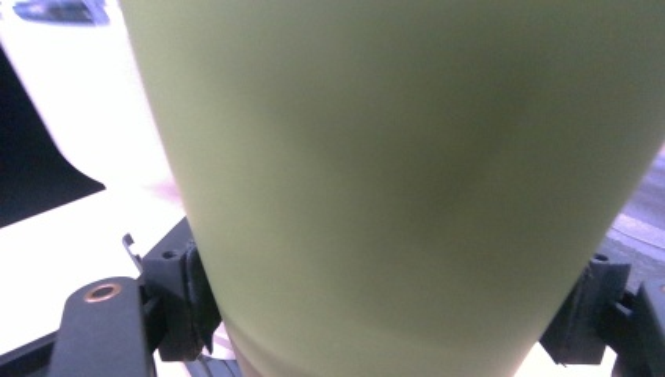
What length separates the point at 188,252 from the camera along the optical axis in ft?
0.229

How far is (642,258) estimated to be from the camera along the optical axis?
4.159 ft

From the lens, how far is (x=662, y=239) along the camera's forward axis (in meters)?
1.345

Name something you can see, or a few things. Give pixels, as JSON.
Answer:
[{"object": "pale green wall", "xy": [392, 181]}]

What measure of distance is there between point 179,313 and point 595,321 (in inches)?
3.35

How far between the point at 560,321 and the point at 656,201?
2.032 metres

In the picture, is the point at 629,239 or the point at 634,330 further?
the point at 629,239

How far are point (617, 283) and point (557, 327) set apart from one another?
0.051 feet

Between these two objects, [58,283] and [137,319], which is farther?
[58,283]

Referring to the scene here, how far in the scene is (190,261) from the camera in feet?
0.227

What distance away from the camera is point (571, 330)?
7.0 centimetres

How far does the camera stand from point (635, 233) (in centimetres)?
137.0

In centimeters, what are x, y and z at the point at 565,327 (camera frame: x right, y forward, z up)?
(4.9, 7.1, -2.9)

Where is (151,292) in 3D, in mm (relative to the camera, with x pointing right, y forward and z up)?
(-36, 68, -21)

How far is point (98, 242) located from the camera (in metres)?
0.352

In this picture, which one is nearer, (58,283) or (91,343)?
(91,343)

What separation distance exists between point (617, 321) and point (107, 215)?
1.459ft

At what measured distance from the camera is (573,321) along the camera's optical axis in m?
0.069
